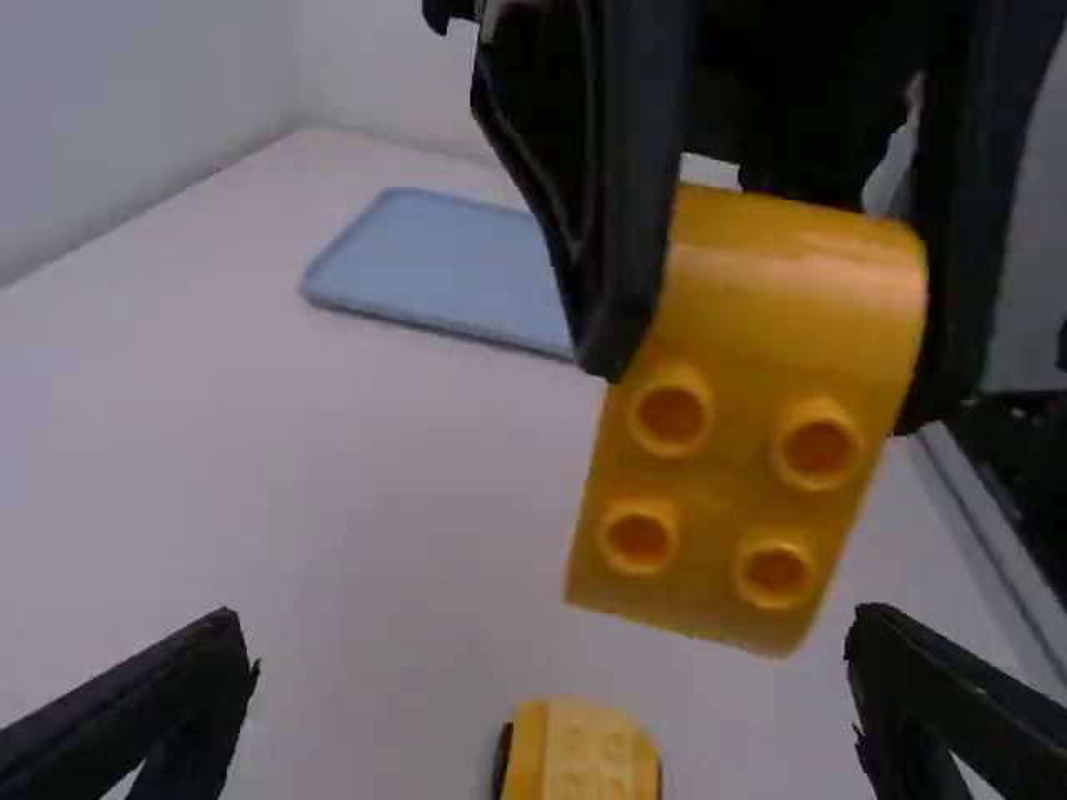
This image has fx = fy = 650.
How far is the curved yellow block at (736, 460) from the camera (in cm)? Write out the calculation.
Physical size ≈ 5.3 cm
Edge pixels: (687, 635), (809, 208)
Apparent size = √((809 − 687)² + (635 − 208)²) = 444 px
Distance from the camera = focal length × physical size ÷ apparent size = 650 × 5.3 ÷ 444 = 7.8 cm
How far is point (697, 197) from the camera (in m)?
0.07
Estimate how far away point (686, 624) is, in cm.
8.0
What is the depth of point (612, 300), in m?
0.06
